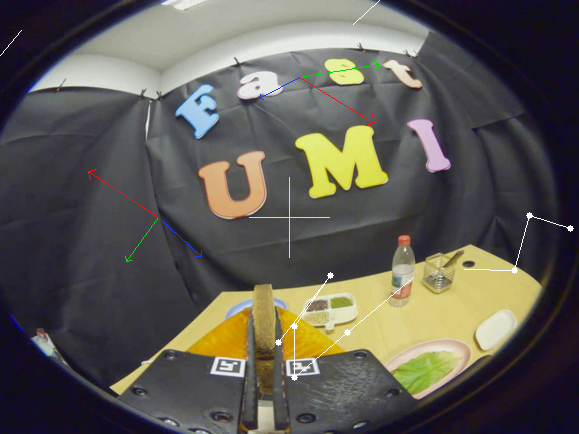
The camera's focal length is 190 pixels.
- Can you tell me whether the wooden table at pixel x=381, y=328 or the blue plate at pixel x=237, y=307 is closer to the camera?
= wooden table
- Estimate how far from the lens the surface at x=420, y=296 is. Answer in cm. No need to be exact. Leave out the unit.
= 45
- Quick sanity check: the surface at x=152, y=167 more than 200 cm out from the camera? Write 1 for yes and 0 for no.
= 0
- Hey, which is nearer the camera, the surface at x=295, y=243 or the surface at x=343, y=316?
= surface at x=343, y=316
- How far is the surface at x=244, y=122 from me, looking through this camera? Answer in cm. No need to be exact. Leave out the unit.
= 83
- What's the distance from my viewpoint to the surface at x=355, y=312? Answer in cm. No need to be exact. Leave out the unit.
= 47
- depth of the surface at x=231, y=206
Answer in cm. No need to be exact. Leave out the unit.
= 85
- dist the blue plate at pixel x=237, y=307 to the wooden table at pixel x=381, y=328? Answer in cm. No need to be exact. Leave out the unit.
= 48
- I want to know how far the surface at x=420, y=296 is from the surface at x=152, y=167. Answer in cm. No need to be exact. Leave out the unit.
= 133
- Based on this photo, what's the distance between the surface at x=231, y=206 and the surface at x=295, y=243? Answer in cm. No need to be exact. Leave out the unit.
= 34
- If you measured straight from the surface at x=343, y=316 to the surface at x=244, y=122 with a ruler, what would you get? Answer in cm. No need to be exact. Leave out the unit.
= 101
